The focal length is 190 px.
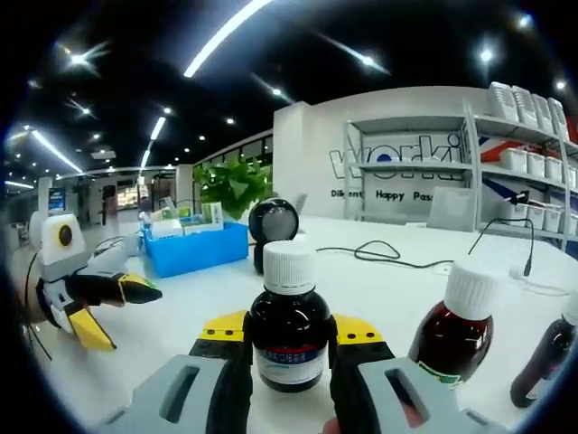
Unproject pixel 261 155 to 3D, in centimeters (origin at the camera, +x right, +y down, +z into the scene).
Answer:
(-89.3, -171.2, 455.0)

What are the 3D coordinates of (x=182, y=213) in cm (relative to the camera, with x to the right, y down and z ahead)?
(-41.0, -3.3, 60.0)

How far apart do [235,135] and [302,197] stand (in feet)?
12.339

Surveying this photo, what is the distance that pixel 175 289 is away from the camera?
0.844 ft

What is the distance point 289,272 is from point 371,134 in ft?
9.281

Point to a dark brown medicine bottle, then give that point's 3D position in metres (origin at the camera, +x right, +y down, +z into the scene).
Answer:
(289, 312), at (-0.004, 0.042, 0.083)

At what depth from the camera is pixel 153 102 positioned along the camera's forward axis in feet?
7.588

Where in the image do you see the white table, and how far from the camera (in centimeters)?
(388, 289), 26.4 centimeters

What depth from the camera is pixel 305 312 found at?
0.085 m

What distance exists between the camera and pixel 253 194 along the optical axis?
70.1cm

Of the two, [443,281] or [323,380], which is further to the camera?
[443,281]

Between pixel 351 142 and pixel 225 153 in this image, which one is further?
pixel 225 153

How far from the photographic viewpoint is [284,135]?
317.4 centimetres

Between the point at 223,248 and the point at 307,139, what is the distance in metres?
2.997

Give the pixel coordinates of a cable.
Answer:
(388, 255)

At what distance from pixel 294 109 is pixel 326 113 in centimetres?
56.8

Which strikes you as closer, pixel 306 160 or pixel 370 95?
pixel 370 95

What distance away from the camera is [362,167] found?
83.44 inches

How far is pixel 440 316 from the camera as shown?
0.064 m

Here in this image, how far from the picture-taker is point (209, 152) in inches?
225.35
